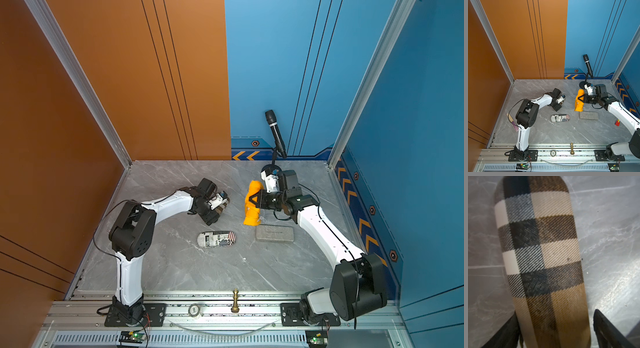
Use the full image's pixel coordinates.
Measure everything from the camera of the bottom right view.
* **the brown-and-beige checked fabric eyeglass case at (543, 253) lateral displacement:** Left: 1 centimetre
